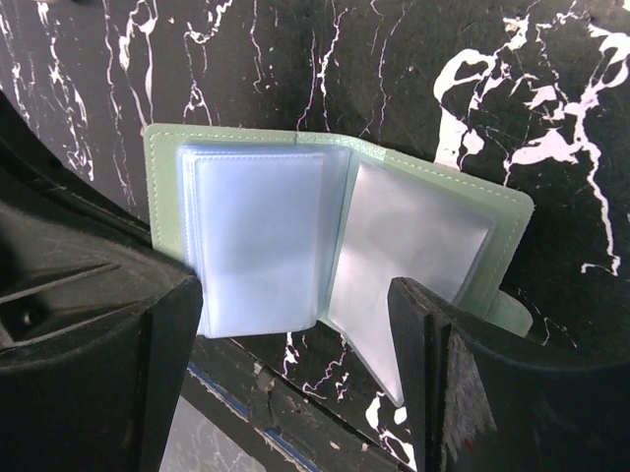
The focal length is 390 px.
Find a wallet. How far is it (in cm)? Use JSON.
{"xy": [296, 225], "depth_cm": 16.9}
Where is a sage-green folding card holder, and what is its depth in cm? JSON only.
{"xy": [397, 192], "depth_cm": 15.6}
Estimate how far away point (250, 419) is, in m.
0.317
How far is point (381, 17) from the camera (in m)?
0.143
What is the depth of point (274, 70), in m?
0.181
